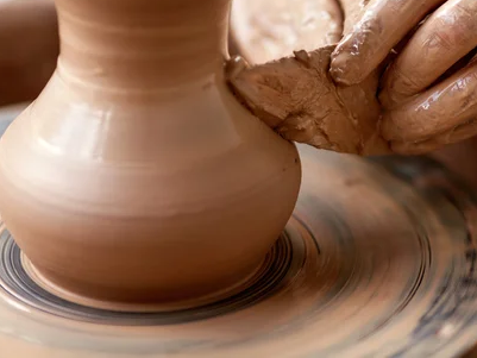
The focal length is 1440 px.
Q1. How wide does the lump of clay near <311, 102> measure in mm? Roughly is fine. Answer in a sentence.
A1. The real width of the lump of clay near <311, 102> is roughly 36 mm.

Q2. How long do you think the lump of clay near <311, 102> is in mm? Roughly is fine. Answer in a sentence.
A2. The maximum extent of the lump of clay near <311, 102> is roughly 61 mm.

